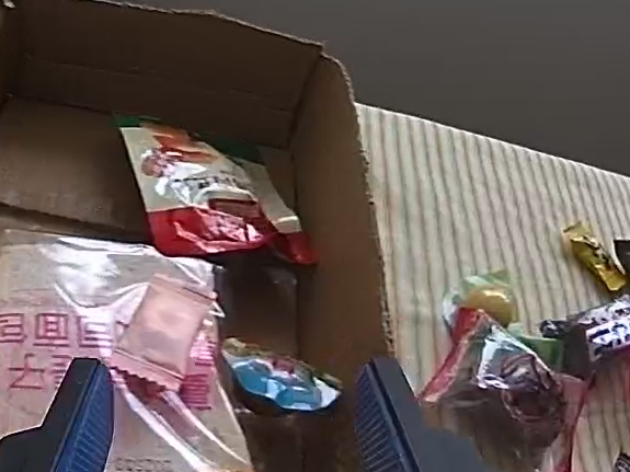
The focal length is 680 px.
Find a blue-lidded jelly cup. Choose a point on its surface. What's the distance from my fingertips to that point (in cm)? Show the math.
Where the fingertips would meet: pixel (233, 375), depth ~ 13.1 cm
Blue-lidded jelly cup: pixel (282, 377), depth ~ 20.6 cm
Forward = object depth - fingertip depth = 20.6 - 13.1 = 7.5 cm
Right of the fingertips ~ 1.5 cm
Down from the fingertips ~ 2.1 cm
Distance = sqrt(forward**2 + right**2 + down**2) = sqrt(7.5**2 + 1.5**2 + 2.1**2) = 7.9 cm
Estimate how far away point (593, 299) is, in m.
0.329
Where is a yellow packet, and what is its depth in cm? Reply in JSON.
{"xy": [594, 254], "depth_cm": 34.3}
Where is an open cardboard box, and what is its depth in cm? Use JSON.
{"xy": [347, 174], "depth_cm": 27.0}
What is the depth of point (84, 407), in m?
0.101
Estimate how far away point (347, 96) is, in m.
0.293
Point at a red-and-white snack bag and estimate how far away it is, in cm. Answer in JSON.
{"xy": [210, 185], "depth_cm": 27.2}
